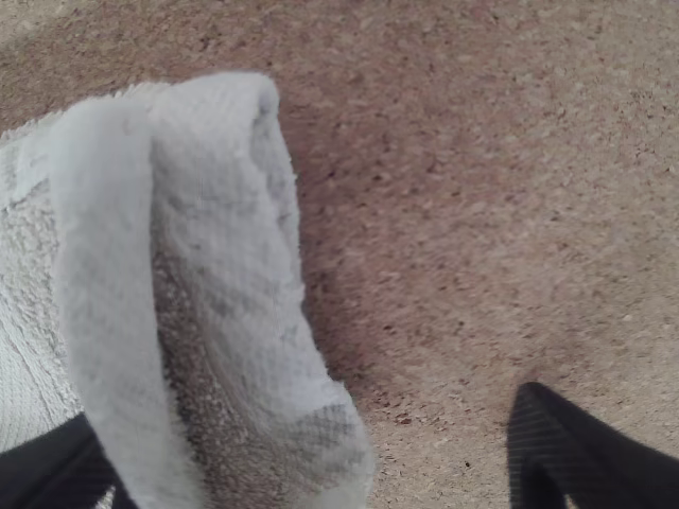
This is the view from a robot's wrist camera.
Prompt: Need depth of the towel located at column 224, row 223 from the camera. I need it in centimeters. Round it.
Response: It's roughly 8 centimeters from the lens.

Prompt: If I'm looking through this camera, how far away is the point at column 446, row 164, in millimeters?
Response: It's about 93 millimeters away.

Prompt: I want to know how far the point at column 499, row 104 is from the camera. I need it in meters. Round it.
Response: Depth: 0.09 meters.

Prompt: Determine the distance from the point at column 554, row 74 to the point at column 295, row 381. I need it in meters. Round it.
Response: Roughly 0.06 meters.

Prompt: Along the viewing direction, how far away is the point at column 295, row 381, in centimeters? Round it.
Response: Maybe 9 centimeters.

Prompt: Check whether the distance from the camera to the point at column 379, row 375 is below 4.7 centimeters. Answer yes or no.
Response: no

